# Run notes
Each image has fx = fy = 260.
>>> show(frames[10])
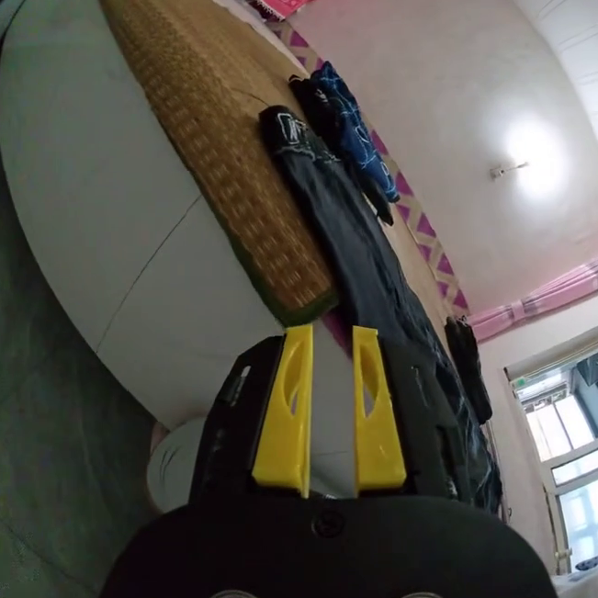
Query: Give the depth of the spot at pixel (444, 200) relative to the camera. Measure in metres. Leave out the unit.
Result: 1.87
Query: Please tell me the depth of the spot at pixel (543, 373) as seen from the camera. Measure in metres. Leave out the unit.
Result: 1.41
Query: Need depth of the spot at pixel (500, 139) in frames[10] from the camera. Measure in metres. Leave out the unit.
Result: 1.44
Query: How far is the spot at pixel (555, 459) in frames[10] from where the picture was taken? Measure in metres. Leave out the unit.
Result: 0.89
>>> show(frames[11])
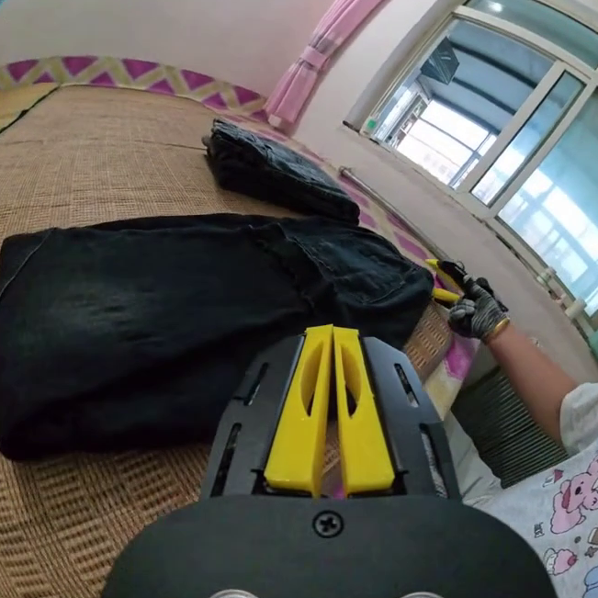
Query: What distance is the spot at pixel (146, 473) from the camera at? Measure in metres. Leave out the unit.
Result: 0.14
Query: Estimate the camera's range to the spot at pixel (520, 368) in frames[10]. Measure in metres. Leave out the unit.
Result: 1.53
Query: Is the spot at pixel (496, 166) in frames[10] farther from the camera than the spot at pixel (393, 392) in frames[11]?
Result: Yes.
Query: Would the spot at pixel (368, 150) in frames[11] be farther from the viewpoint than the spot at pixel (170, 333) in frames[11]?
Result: Yes.
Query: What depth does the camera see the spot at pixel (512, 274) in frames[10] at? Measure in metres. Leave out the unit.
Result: 1.86
